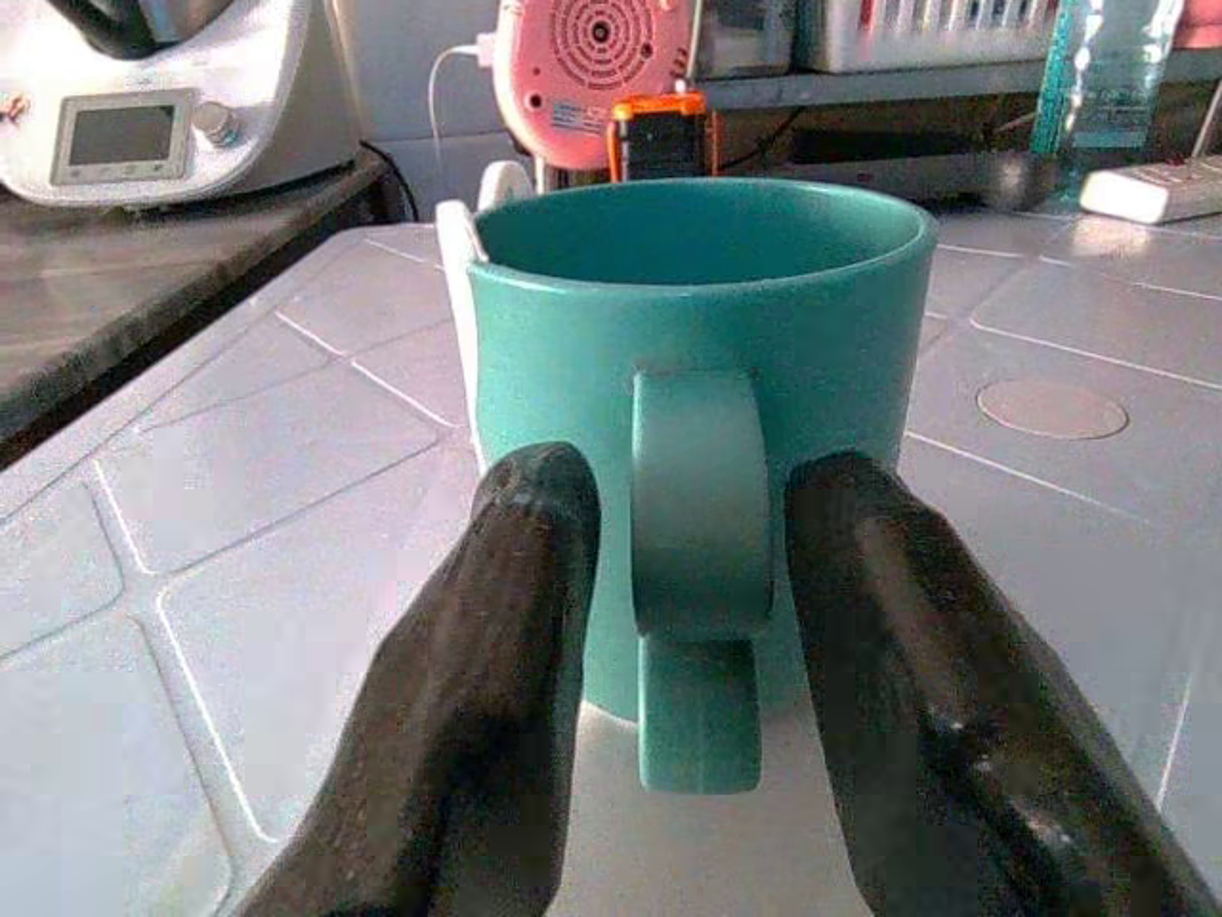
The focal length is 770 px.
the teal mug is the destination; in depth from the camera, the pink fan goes closer
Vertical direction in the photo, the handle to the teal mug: up.
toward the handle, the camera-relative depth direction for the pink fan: closer
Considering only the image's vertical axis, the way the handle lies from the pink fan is down.
